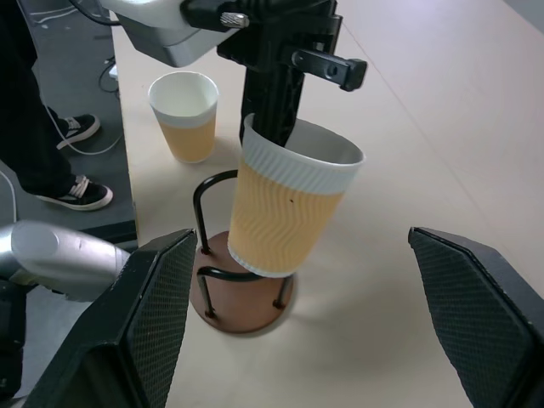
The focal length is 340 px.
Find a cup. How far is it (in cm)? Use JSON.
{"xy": [182, 97], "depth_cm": 38.4}
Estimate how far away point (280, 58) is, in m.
0.160
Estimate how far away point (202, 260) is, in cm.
34.1
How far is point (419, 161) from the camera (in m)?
0.451
